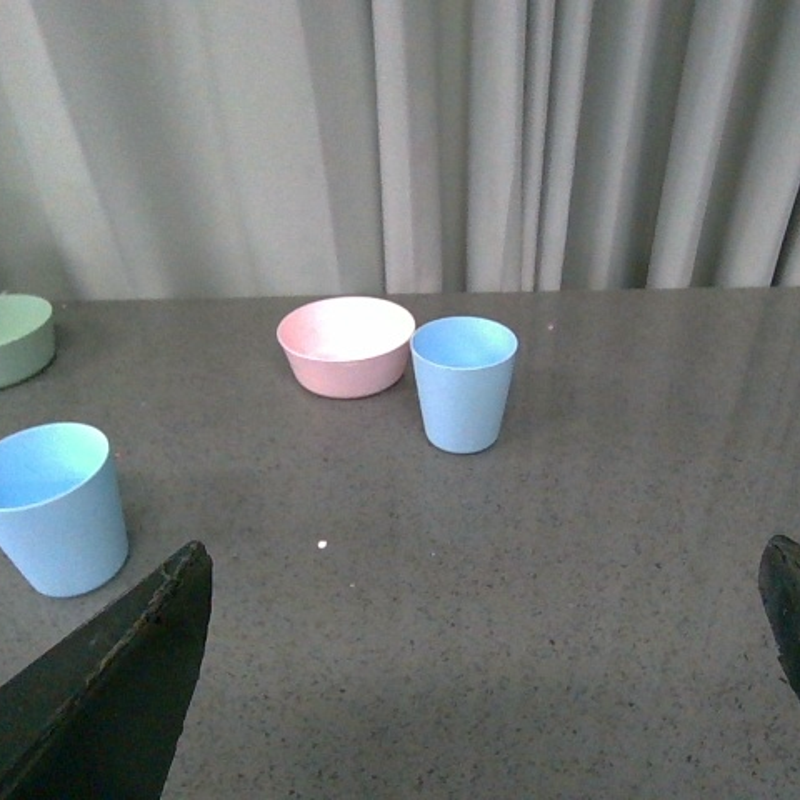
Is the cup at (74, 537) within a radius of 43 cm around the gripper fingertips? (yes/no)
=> Yes
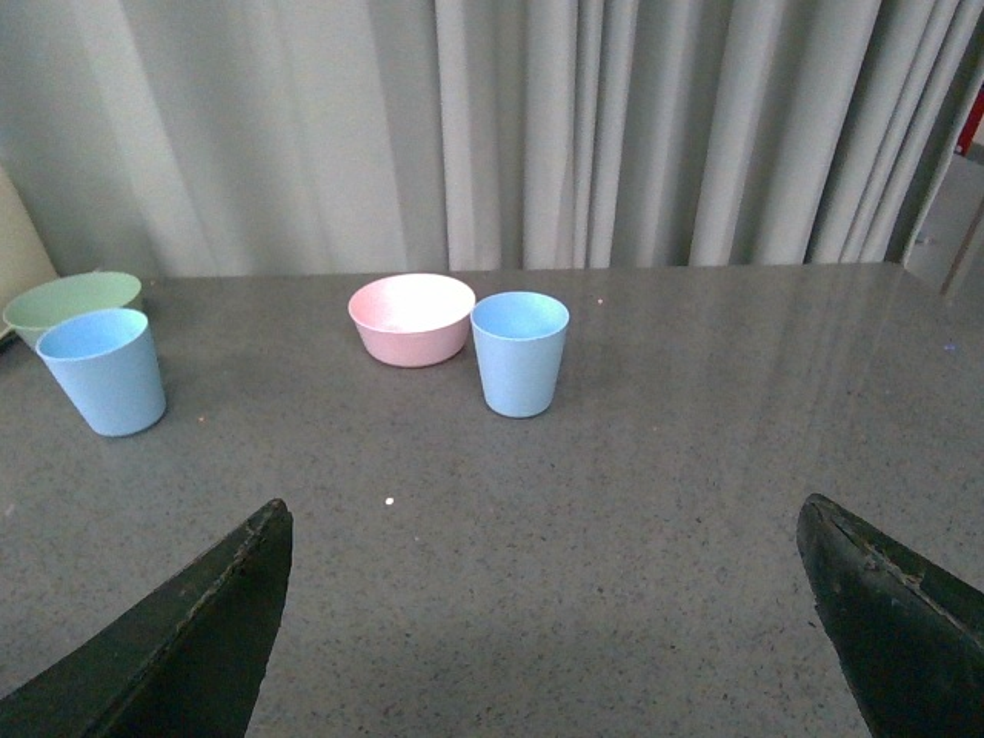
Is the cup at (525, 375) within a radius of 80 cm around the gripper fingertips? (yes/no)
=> Yes
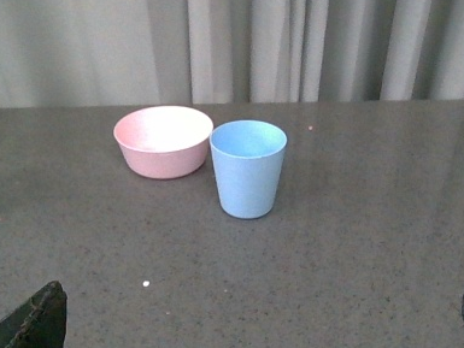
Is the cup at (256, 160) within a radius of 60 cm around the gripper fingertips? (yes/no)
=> Yes
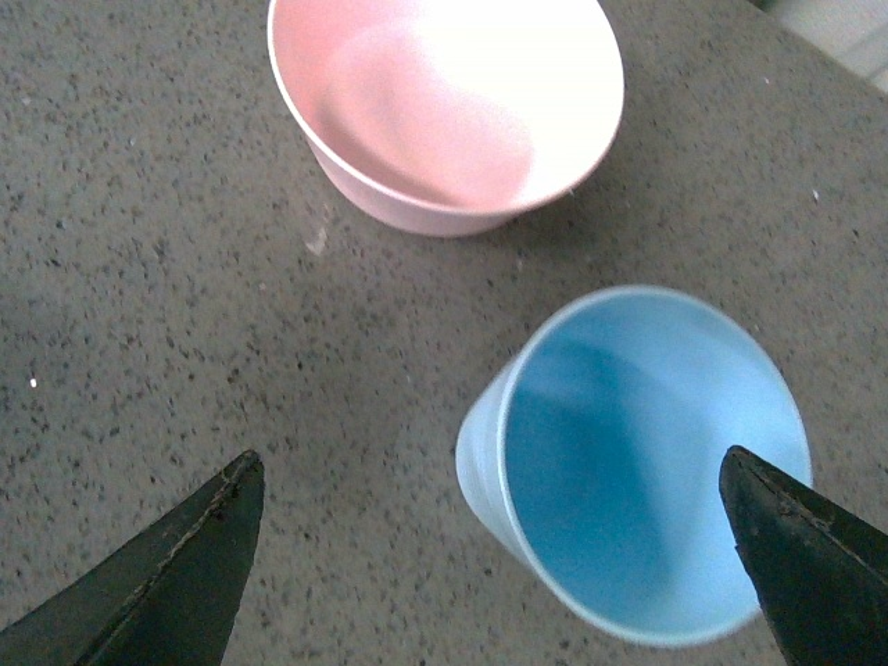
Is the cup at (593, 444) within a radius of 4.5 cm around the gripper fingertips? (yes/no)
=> No
